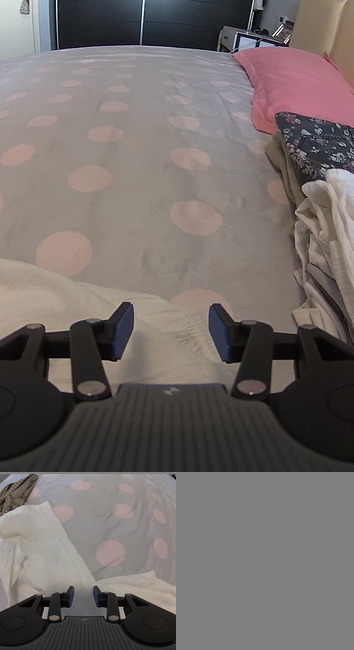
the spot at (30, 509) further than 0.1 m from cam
Yes.
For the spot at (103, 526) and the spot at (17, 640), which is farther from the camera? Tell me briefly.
the spot at (103, 526)
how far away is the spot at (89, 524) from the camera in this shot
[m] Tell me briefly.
0.257 m.
